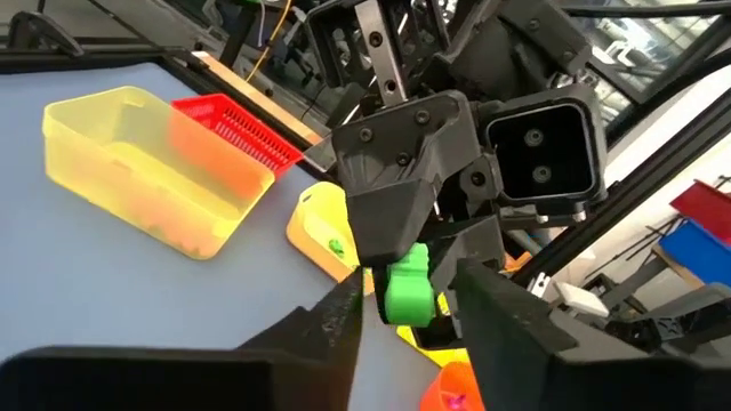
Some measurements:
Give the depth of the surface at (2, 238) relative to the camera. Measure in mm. Depth: 274 mm.
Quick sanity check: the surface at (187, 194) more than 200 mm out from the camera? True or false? true
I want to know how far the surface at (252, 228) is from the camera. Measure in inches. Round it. Maybe 18 in.
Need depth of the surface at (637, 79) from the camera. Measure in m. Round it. That's 3.18 m.
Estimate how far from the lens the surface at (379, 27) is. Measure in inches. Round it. I'd say 6 in.
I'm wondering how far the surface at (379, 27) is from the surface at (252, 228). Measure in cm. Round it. My estimate is 34 cm.
